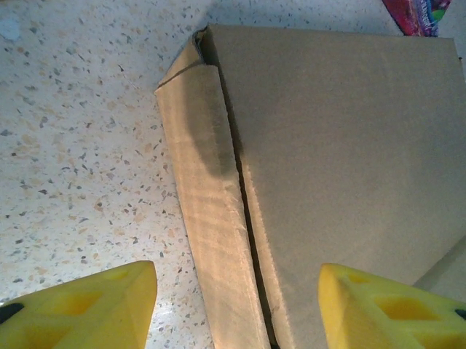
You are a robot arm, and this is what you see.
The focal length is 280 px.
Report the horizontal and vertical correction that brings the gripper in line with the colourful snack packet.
0.192 metres to the right and 0.086 metres up
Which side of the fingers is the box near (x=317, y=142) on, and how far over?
0.039 metres to the right
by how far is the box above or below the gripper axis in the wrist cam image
0.023 metres up
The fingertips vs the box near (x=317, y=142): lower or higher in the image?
lower
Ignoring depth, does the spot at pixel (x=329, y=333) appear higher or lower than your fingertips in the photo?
lower
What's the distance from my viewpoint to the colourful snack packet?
about 0.303 metres
